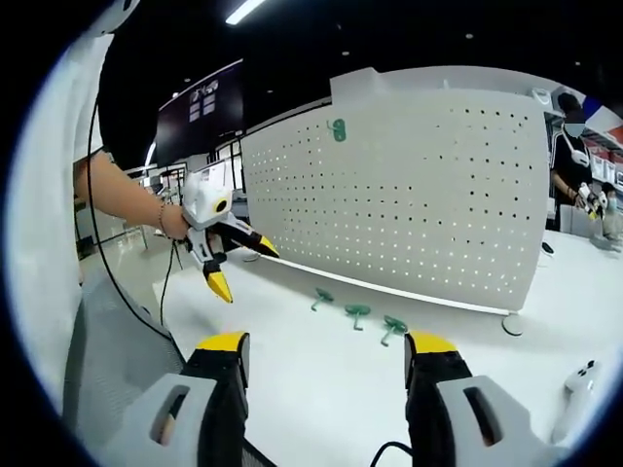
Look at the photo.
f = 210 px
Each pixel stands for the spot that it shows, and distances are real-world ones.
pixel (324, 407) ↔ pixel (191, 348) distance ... 0.234 meters
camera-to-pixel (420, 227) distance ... 0.318 meters
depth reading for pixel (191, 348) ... 0.253 meters
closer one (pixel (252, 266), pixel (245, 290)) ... pixel (245, 290)
